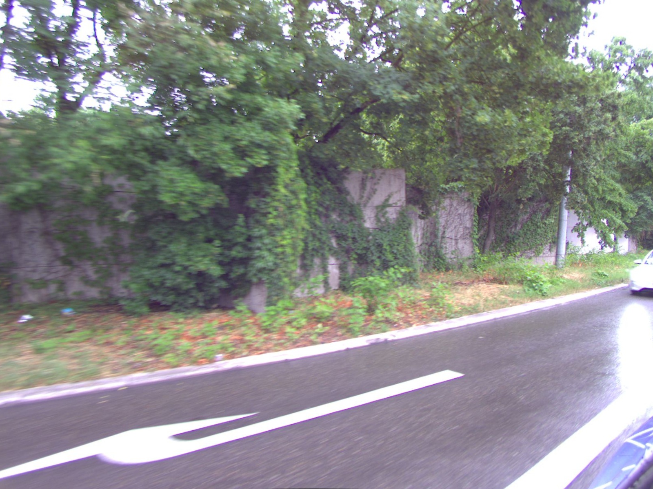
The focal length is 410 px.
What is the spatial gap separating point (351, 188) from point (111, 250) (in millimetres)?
5984

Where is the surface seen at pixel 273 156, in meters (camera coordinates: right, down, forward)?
(-0.87, -1.39, 6.59)

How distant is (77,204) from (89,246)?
857 millimetres

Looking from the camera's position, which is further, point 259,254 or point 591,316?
point 591,316

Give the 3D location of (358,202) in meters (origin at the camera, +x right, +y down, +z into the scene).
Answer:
(0.85, -1.09, 10.94)

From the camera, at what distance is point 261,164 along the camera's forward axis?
6.04 m

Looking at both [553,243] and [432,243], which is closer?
[432,243]

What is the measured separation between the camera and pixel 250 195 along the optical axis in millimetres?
6891

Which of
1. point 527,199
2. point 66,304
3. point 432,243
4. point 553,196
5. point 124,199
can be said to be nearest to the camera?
point 66,304

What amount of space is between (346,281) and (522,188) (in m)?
7.89

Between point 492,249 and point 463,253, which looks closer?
point 463,253

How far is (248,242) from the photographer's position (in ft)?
23.3

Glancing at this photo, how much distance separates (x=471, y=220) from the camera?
47.9 ft

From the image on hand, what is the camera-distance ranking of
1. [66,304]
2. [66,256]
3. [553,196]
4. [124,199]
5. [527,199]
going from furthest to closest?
[553,196] > [527,199] > [124,199] > [66,256] > [66,304]

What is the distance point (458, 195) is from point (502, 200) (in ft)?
15.5

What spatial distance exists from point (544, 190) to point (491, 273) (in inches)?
252

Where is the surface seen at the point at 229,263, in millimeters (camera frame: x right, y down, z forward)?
(-1857, 339, 7686)

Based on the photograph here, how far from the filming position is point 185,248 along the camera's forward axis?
6.40 m

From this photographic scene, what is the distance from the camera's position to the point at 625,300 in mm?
11039

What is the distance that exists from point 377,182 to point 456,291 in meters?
3.44

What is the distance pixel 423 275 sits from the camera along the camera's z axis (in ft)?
43.6

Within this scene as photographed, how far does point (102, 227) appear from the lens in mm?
8378

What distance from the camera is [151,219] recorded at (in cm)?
827
